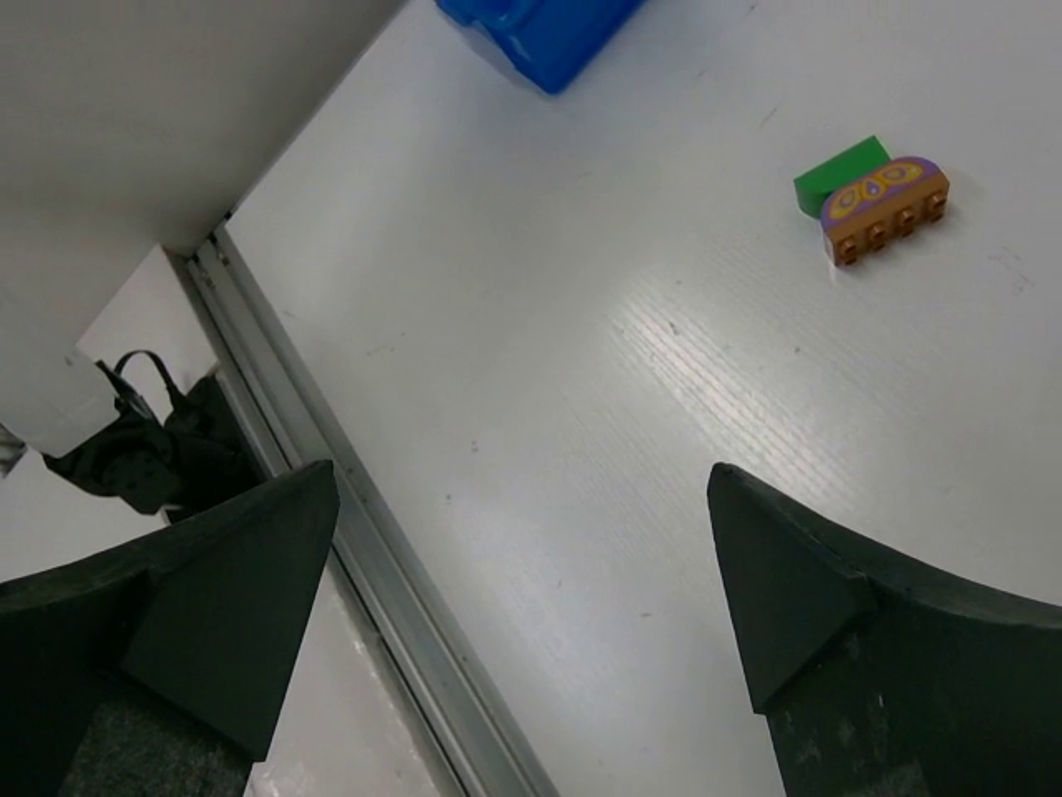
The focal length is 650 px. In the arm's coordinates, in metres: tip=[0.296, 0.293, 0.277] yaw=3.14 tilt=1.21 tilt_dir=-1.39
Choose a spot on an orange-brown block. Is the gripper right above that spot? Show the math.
Orange-brown block: pixel (880, 208)
Where the gripper would land: (735, 549)
Gap right in the image: about 0.099 m
Gap up in the image: about 0.174 m
Image right, in the arm's axes = (cos(yaw), sin(yaw)) = (cos(3.14), sin(3.14)) = (-1.000, 0.002)
Image up, in the arm's axes = (-sin(yaw), cos(yaw)) = (-0.002, -1.000)
Move = gap right * image right + gap up * image up = 0.099 * (-1.000, 0.002) + 0.174 * (-0.002, -1.000) = (-0.099, -0.174) m
Target = tip + move = (0.296, 0.293) + (-0.099, -0.174) = (0.197, 0.119) m
Length of the move = sqrt((-0.099)^2 + (-0.174)^2) = 0.200 m
Lined up (within 0.02 m)? 0.200 >= 0.02, so no
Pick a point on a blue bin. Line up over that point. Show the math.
Blue bin: pixel (551, 37)
Where the gripper would land: (735, 549)
Gap right in the image: about -0.089 m
Gap up in the image: about 0.357 m
Image right, in the arm's axes = (cos(yaw), sin(yaw)) = (cos(3.14), sin(3.14)) = (-1.000, 0.002)
Image up, in the arm's axes = (-sin(yaw), cos(yaw)) = (-0.002, -1.000)
Move = gap right * image right + gap up * image up = -0.089 * (-1.000, 0.002) + 0.357 * (-0.002, -1.000) = (0.088, -0.357) m
Target = tip + move = (0.296, 0.293) + (0.088, -0.357) = (0.384, -0.064) m
Length of the move = sqrt(0.088^2 + (-0.357)^2) = 0.368 m
Lined up before moving (within 0.02 m)? 0.368 >= 0.02, so no
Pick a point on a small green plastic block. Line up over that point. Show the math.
Small green plastic block: pixel (857, 161)
Where the gripper would land: (735, 549)
Gap right in the image: about 0.091 m
Gap up in the image: about 0.205 m
Image right, in the arm's axes = (cos(yaw), sin(yaw)) = (cos(3.14), sin(3.14)) = (-1.000, 0.002)
Image up, in the arm's axes = (-sin(yaw), cos(yaw)) = (-0.002, -1.000)
Move = gap right * image right + gap up * image up = 0.091 * (-1.000, 0.002) + 0.205 * (-0.002, -1.000) = (-0.091, -0.205) m
Target = tip + move = (0.296, 0.293) + (-0.091, -0.205) = (0.205, 0.088) m
Length of the move = sqrt((-0.091)^2 + (-0.205)^2) = 0.224 m
Lined up before moving (within 0.02 m)? 0.224 >= 0.02, so no
